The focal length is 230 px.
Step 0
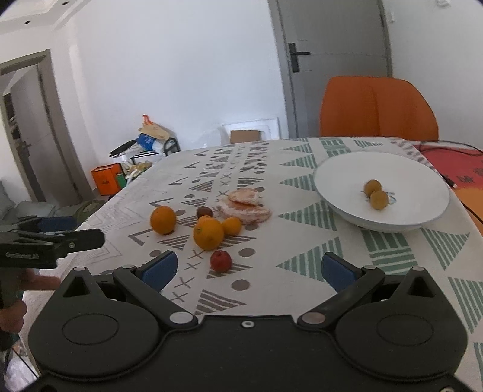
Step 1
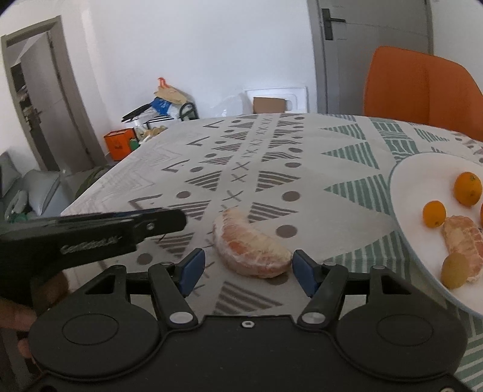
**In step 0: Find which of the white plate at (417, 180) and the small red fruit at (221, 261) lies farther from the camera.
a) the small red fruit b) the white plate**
b) the white plate

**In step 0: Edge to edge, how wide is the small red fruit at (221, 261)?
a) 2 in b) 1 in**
b) 1 in

